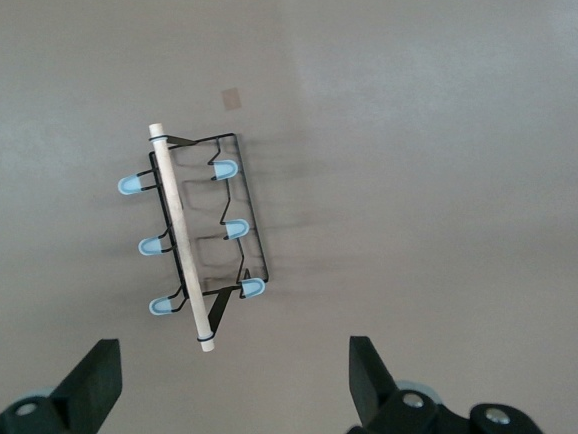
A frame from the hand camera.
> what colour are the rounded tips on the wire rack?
light blue
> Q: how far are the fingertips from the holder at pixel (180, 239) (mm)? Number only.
255
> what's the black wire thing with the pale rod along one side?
it looks like a small wire rack or holder with rounded tips on its prongs.
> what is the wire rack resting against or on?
it's on a plain, smooth greyish-beige surface.
